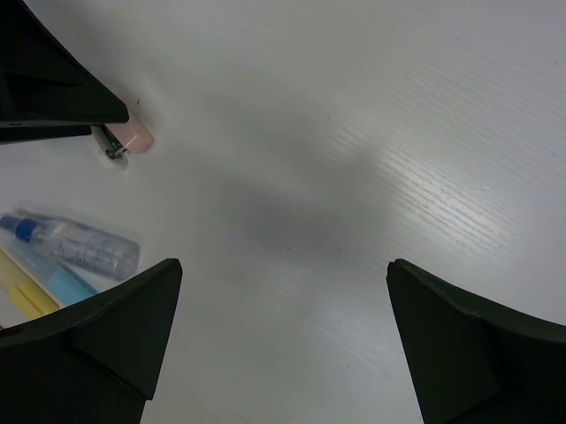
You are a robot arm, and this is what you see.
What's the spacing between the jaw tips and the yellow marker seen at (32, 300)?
roughly 30.6 centimetres
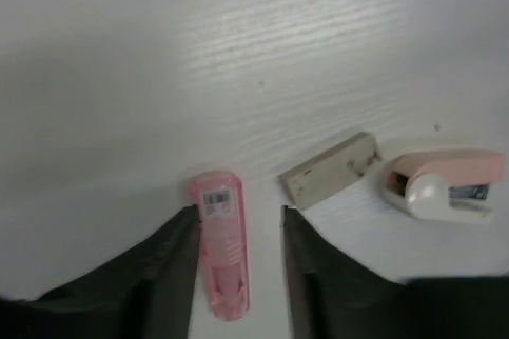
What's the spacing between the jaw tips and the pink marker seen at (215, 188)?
roughly 6.2 centimetres
